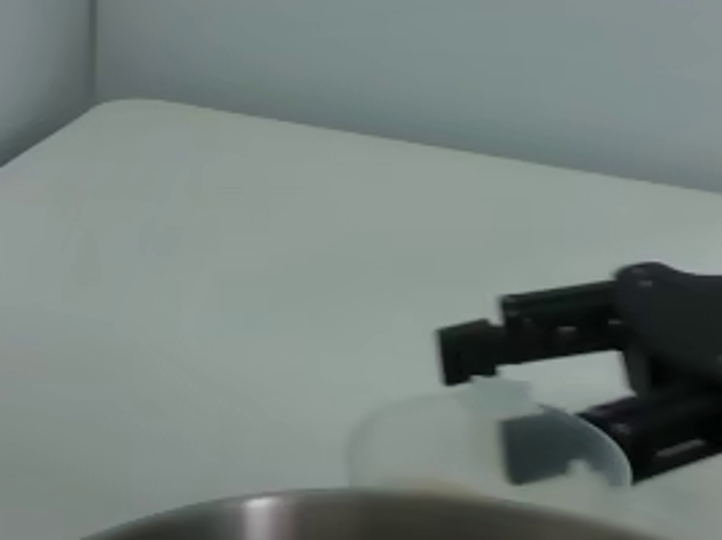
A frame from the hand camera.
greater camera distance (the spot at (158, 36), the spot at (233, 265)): the spot at (158, 36)
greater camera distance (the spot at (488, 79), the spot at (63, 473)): the spot at (488, 79)
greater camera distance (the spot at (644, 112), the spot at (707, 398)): the spot at (644, 112)
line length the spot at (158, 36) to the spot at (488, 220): 24.2 cm
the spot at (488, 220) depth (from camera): 78.4 cm
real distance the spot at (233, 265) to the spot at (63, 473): 18.7 cm
